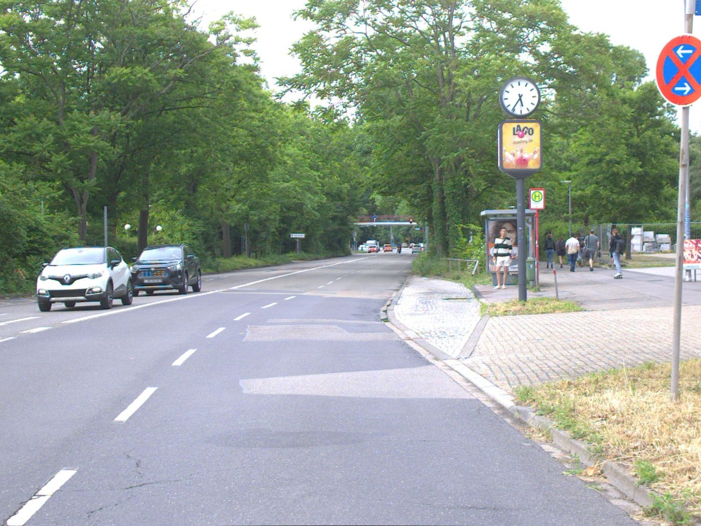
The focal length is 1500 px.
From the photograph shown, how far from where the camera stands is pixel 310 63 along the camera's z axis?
229 ft

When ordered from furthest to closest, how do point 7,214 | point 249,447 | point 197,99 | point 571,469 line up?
1. point 197,99
2. point 7,214
3. point 249,447
4. point 571,469

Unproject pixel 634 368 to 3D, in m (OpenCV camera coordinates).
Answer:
(3.39, 1.25, 18.00)

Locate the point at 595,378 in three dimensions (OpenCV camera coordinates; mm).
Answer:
(2780, 1306, 17095)

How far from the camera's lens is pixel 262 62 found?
62.5 meters

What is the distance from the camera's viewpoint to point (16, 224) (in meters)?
52.6

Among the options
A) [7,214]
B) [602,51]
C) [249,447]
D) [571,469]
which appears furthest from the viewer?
[602,51]

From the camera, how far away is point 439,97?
70705mm

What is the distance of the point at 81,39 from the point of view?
212ft

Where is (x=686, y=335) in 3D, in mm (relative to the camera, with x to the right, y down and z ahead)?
(5254, 1125, 23548)

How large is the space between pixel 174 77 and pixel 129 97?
7.00 ft

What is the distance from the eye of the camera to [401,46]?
2867 inches

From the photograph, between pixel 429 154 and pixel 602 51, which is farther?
pixel 429 154

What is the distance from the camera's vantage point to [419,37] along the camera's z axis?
73.8m

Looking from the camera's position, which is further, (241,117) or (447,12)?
(241,117)

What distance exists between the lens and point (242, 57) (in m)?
65.1

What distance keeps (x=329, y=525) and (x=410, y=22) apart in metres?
62.3

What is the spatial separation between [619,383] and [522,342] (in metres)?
8.01

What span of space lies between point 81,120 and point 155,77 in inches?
181

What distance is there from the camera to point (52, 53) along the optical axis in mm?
68817

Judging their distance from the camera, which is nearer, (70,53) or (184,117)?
(70,53)

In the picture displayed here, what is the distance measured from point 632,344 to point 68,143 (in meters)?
43.8

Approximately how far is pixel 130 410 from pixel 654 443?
6078 millimetres
